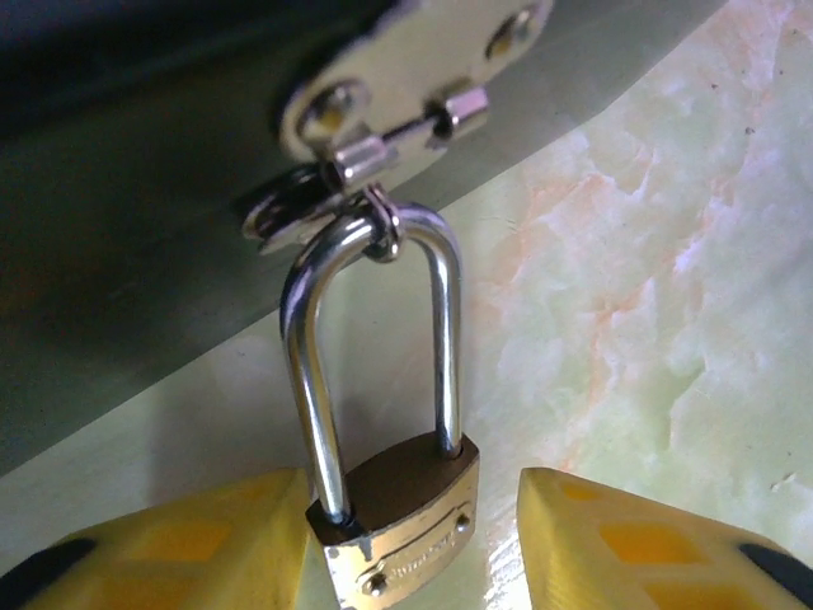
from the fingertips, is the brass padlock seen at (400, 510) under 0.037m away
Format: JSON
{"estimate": true}
